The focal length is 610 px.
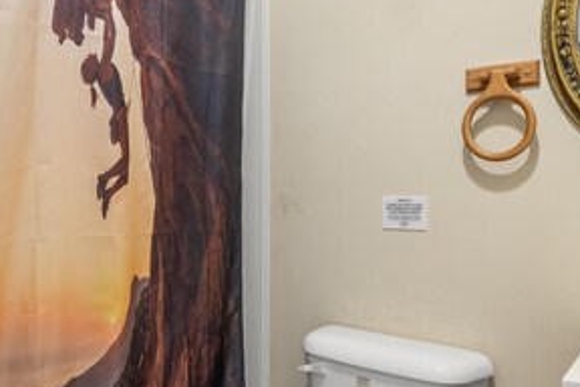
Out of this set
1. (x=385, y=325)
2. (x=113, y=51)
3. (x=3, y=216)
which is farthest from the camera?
(x=385, y=325)

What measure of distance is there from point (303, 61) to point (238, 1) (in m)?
0.26

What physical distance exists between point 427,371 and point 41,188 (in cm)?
97

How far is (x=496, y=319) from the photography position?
4.99 feet

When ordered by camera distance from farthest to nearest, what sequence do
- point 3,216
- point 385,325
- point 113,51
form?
point 385,325, point 113,51, point 3,216

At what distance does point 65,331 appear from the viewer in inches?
50.9

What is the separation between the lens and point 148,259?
1.50 meters

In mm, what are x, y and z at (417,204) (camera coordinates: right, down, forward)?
(336, 32, 1637)

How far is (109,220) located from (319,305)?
70 cm

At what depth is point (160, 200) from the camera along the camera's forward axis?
1.54 metres

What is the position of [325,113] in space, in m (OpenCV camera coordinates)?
(0.10, -0.23, 1.80)

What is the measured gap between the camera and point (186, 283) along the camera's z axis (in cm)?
161

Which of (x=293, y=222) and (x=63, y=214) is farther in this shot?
(x=293, y=222)

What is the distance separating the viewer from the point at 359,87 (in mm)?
1739

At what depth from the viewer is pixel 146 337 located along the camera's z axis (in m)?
1.48

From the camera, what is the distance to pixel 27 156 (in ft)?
4.07

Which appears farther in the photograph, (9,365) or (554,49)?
(554,49)

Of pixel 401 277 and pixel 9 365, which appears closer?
pixel 9 365

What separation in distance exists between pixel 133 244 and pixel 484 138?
2.98 ft

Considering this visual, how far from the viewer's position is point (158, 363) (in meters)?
1.51

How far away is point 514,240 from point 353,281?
1.48ft

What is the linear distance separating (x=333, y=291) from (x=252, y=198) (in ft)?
1.26

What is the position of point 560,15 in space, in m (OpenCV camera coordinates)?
(0.61, -0.40, 1.44)
